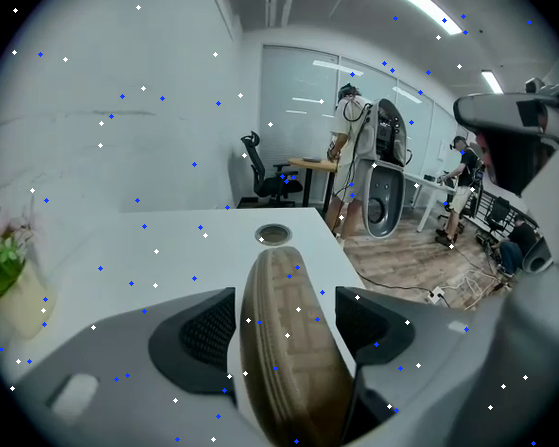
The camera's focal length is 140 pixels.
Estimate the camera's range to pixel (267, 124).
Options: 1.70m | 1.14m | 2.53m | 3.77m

1.70m

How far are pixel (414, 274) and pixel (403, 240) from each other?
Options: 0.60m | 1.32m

0.60m

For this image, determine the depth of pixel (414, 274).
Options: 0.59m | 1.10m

1.10m

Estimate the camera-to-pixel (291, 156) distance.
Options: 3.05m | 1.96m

1.96m

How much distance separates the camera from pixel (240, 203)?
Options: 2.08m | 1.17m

2.08m

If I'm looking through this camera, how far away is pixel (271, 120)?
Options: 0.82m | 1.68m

1.68m

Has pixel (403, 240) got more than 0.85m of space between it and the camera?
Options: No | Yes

Yes

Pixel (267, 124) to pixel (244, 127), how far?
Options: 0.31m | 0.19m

0.31m

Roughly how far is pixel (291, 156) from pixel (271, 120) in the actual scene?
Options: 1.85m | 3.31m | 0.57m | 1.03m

0.57m

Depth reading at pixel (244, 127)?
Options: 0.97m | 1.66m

1.66m

